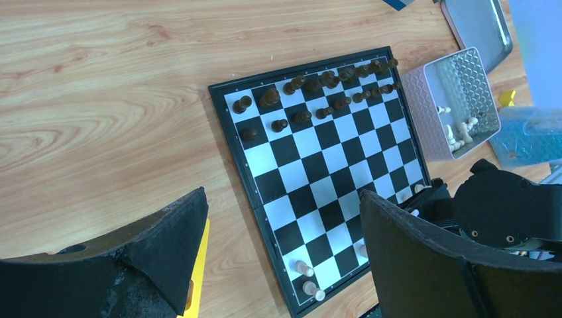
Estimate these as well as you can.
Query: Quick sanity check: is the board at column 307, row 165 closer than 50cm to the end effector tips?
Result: Yes
